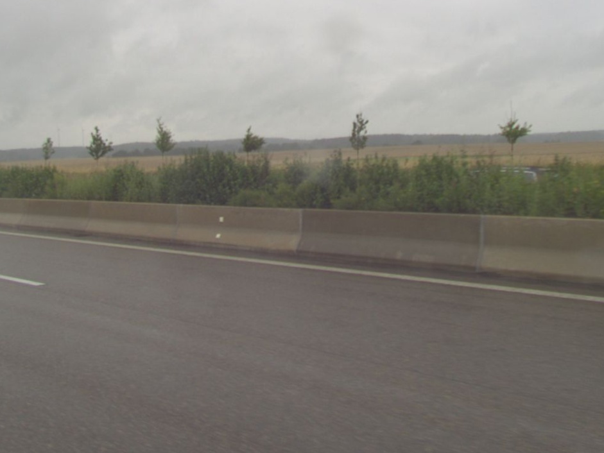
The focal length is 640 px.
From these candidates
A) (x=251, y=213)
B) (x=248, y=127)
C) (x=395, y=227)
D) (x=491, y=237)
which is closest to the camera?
(x=491, y=237)

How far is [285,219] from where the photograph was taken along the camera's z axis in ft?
40.4

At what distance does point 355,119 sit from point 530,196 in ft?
109

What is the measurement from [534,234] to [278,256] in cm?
464

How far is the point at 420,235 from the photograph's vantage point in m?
10.5

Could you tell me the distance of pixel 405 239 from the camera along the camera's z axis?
10.7m

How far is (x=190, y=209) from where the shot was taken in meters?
14.0

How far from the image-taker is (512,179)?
34.3 ft

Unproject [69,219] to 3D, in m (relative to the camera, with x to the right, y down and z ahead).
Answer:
(-6.27, -0.18, 16.89)

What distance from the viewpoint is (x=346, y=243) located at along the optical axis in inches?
447

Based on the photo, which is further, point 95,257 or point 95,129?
point 95,129

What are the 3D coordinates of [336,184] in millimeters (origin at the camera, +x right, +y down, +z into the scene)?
(626, -773, 12116)

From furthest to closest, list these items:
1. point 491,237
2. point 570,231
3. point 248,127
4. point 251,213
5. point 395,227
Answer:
point 248,127
point 251,213
point 395,227
point 491,237
point 570,231

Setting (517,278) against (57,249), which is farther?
(57,249)

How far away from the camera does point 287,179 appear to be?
1308cm

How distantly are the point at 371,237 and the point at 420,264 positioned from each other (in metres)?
1.10

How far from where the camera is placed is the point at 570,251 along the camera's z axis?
914cm

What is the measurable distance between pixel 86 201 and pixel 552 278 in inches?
493

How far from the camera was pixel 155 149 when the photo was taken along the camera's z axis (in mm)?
53415

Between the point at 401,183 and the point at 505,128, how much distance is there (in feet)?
90.0

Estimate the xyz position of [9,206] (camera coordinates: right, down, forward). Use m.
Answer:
(-8.96, -0.58, 19.04)

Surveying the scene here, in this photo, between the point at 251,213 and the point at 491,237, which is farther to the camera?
the point at 251,213

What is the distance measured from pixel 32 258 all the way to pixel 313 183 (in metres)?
5.48
